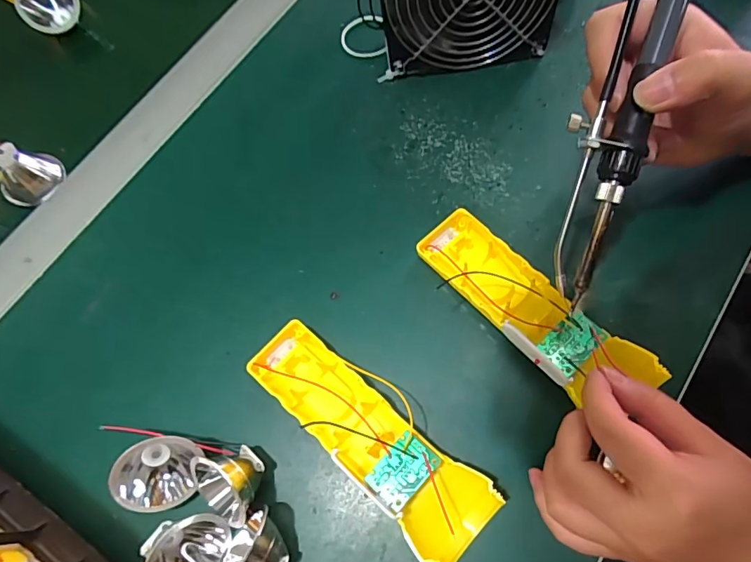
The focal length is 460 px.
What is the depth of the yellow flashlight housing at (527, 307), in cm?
27.8
